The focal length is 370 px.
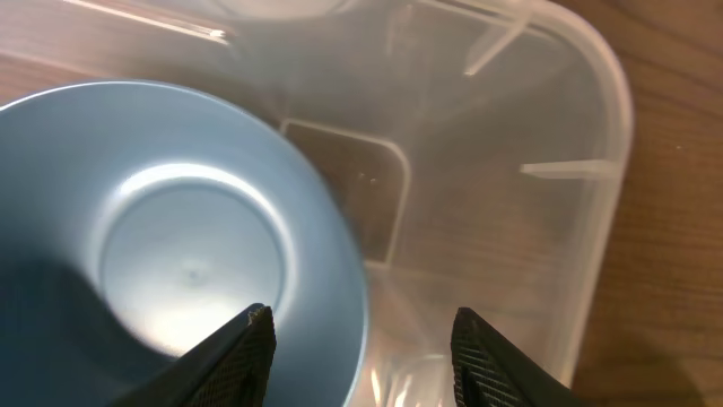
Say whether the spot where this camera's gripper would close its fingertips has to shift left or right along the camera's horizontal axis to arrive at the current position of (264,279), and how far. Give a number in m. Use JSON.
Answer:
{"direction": "left", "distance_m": 0.051}

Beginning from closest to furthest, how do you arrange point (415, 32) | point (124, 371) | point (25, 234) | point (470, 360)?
1. point (470, 360)
2. point (25, 234)
3. point (124, 371)
4. point (415, 32)

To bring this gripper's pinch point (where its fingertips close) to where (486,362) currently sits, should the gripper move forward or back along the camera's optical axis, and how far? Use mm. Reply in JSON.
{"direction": "back", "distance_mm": 22}

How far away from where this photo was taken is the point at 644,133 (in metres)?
0.23

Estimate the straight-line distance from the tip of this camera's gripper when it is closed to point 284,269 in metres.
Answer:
0.11

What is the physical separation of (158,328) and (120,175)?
83mm

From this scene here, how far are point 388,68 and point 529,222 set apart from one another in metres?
0.12

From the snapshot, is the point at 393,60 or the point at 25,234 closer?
the point at 25,234

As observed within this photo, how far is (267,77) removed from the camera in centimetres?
20.3

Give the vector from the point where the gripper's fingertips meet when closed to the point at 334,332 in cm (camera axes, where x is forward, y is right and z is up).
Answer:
(5.9, -1.0, -2.0)

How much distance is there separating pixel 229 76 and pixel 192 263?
0.10 meters

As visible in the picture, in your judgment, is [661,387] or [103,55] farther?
[661,387]

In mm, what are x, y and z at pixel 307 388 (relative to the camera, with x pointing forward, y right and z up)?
(152, -21, -78)

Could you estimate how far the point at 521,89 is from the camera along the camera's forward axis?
21.8 centimetres

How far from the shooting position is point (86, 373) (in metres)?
0.17

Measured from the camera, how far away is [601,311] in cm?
22.8

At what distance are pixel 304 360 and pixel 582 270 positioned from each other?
0.18 m

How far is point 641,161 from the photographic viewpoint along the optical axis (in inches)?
8.94

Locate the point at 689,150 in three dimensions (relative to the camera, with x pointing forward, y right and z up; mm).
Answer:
(230, 210, 32)

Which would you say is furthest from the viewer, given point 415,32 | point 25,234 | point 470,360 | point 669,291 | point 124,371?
point 669,291

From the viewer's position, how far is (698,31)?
0.748 ft

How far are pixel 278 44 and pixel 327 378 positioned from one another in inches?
6.72

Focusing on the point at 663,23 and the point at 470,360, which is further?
the point at 663,23

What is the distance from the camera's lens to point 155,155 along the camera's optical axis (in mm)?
180

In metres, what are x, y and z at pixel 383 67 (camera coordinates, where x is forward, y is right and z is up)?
(0.209, 0.014, 0.077)

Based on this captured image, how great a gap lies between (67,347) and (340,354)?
0.13 m

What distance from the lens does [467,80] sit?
21.4 cm
